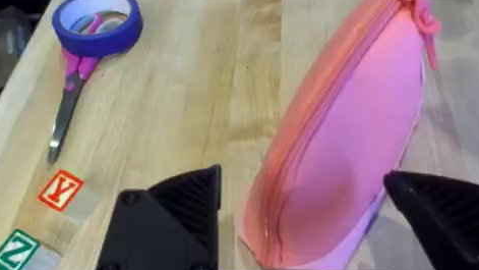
Could you tell me the width of the block located at (66,196)?
A) 1.1 inches B) 0.6 inches C) 0.3 inches
A
For this image, determine the depth of the purple-handled scissors located at (79,64).
A) 27.6 inches B) 16.1 inches
B
I need to know which is nearer the camera, the bag located at (344,130) or the block located at (66,196).
A) the bag B) the block
A
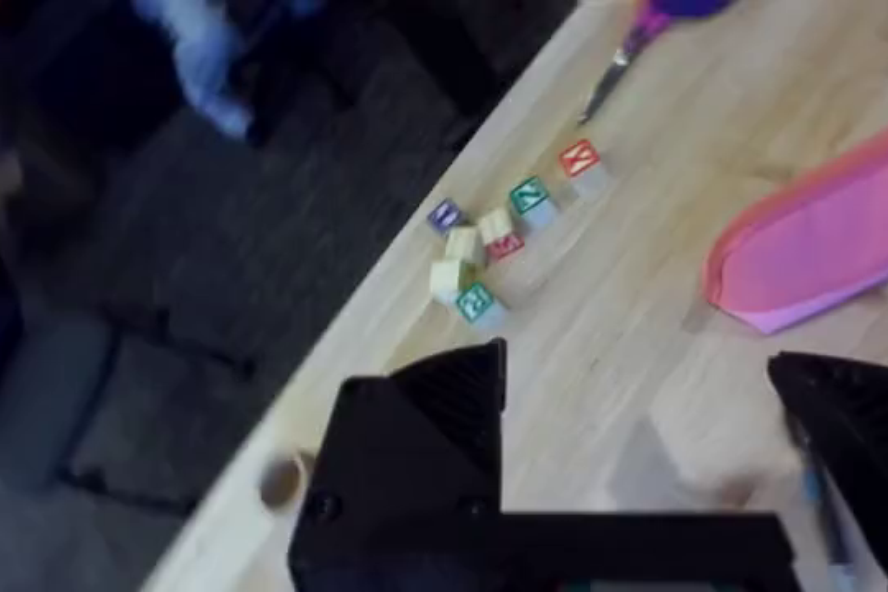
For this image, determine the depth of the block located at (451,272).
A) 21.4 inches B) 39.5 inches
A
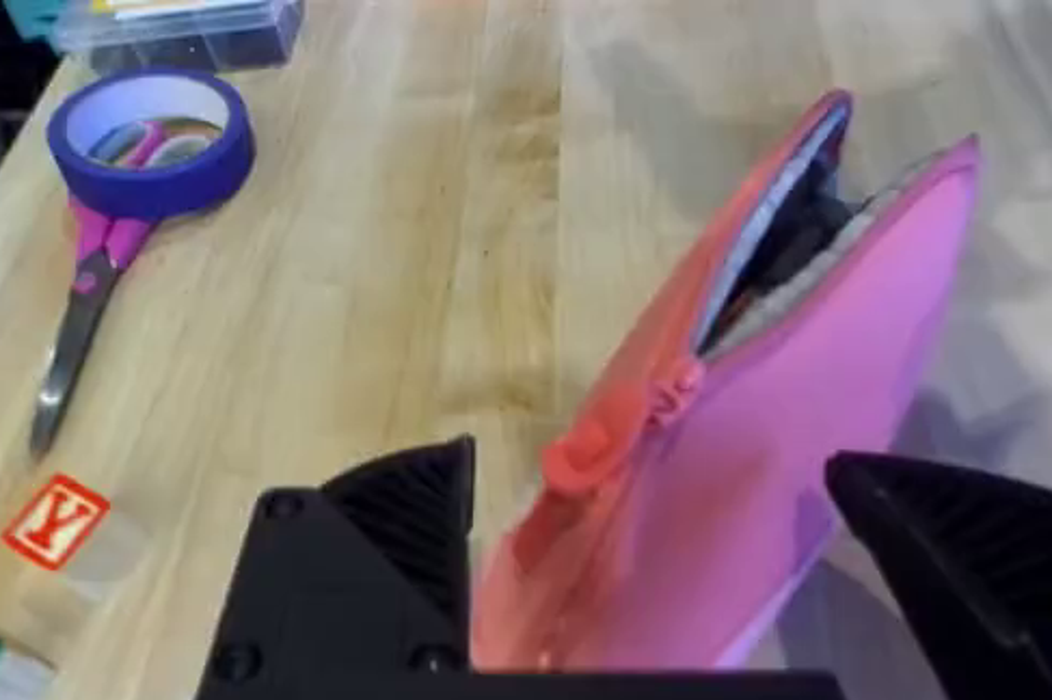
For this image, determine the depth of the blue tape roll located at (158,193).
A) 6.3 inches B) 15.0 inches C) 9.7 inches D) 4.1 inches
B
